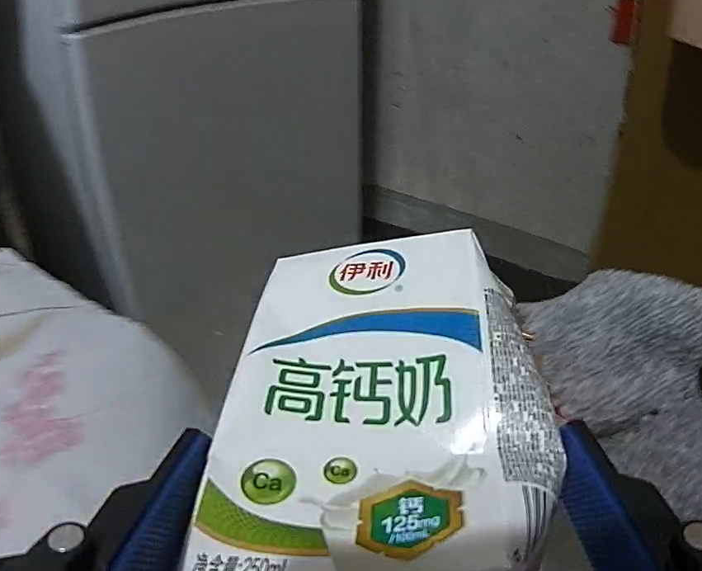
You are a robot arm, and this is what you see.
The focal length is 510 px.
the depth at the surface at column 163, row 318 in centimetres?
60.8 centimetres.

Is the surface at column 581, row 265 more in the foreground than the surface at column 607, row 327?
No.

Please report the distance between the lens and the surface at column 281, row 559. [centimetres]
8.1 centimetres.

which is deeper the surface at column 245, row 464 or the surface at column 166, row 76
The surface at column 166, row 76.

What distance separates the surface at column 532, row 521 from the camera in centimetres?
7.9 centimetres.

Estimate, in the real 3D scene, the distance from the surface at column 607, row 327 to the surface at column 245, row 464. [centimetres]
15.3 centimetres.

